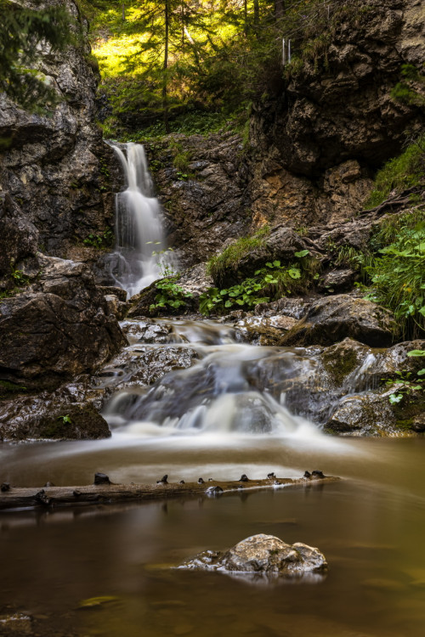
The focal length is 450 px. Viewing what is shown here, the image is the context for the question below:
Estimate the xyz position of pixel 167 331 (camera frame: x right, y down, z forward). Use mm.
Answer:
(-845, 249, 8609)

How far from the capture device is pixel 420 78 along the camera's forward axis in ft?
19.8

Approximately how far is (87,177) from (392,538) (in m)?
15.2

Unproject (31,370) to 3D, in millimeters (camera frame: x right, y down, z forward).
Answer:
(-2333, 675, 5875)

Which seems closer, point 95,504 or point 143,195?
point 95,504

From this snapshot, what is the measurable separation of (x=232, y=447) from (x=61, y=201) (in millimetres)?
12649

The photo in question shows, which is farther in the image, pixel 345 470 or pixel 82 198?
pixel 82 198

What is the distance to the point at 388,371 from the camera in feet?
17.8

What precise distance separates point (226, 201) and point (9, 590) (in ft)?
50.6

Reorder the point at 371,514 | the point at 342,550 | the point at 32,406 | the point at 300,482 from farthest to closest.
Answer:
the point at 32,406, the point at 300,482, the point at 371,514, the point at 342,550

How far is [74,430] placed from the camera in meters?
4.83

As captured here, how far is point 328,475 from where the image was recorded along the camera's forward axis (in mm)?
3400

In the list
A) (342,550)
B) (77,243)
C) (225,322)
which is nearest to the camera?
(342,550)

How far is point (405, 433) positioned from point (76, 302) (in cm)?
476

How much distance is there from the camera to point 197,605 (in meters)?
1.43

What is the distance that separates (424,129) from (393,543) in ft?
38.7

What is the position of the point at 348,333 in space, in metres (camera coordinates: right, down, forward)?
(2.05, 0.22, 6.87)

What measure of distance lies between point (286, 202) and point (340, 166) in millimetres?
1913

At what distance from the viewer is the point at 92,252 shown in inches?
591

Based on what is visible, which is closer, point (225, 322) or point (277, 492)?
point (277, 492)

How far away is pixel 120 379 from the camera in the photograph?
6.52 m

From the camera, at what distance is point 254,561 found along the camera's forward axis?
1.65m

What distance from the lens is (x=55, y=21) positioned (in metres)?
3.03
